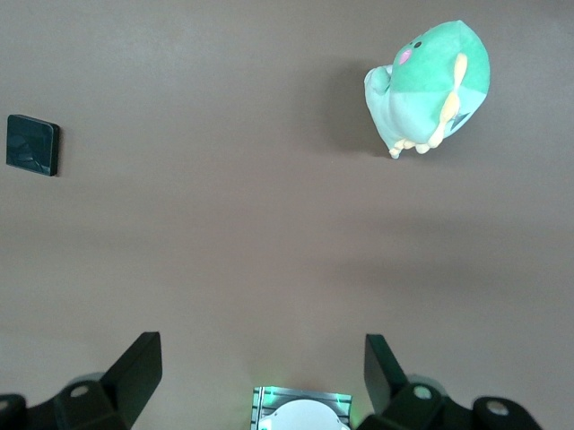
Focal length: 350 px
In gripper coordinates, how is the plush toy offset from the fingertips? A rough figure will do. Right by 16 cm / up by 16 cm / forward by 23 cm
